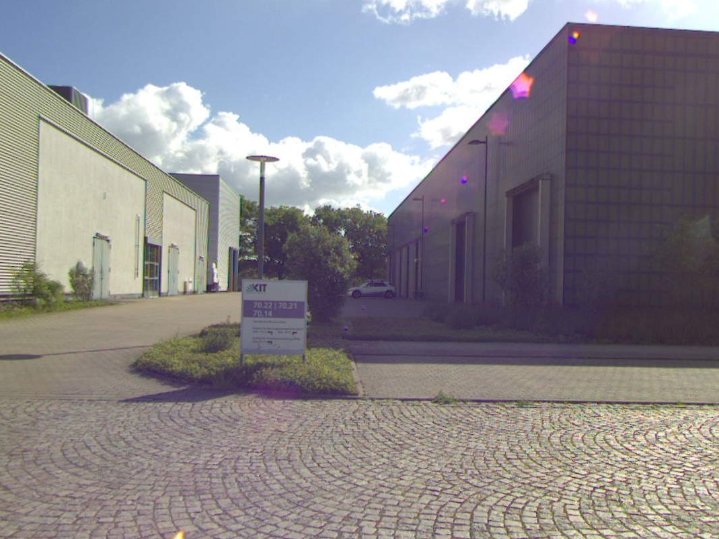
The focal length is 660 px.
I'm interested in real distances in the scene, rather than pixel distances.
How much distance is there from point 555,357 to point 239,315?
5.86m

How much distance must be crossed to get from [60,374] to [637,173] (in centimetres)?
2084

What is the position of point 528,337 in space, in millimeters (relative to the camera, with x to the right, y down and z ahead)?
(3942, 1519, 15278)

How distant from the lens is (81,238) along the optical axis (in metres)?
32.5

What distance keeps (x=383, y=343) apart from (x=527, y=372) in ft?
13.8

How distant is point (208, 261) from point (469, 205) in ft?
118

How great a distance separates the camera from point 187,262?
57.8 meters

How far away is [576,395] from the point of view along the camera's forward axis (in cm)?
823

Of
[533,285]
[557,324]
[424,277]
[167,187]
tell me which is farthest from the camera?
[424,277]

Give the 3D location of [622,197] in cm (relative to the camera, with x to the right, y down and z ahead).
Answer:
(944, -246, 2348)

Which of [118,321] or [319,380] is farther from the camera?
[118,321]

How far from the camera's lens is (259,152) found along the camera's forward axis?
15981 mm

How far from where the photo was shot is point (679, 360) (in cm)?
1174

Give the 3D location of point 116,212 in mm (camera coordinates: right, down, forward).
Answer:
(-13608, -3103, 37680)

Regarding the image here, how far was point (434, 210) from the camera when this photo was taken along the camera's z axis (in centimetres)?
4976

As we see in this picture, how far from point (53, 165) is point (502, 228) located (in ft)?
64.8

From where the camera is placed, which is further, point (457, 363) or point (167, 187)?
point (167, 187)

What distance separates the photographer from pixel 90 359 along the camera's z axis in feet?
33.0

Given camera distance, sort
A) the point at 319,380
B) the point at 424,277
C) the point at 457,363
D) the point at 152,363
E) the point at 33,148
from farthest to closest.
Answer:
the point at 424,277 > the point at 33,148 > the point at 457,363 > the point at 152,363 > the point at 319,380

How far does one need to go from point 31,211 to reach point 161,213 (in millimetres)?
21715

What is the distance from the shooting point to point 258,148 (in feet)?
51.6

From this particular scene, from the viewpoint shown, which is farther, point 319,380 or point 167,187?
point 167,187

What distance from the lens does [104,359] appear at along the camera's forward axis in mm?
10133
